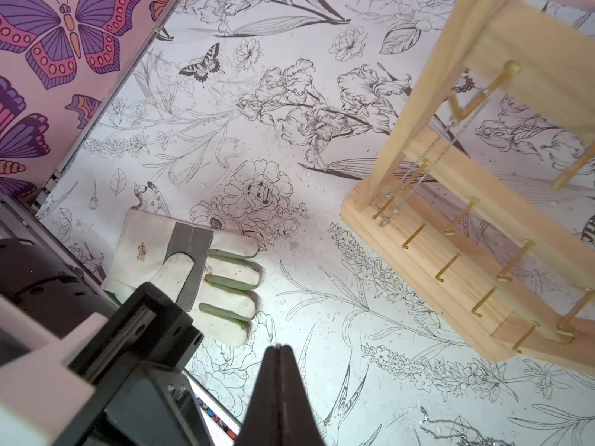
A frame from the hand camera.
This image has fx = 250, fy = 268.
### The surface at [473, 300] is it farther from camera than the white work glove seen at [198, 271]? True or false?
False

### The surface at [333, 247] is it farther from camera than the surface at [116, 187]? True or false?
False

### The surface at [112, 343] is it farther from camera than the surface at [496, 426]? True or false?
False

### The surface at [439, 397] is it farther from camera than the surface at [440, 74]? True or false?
True

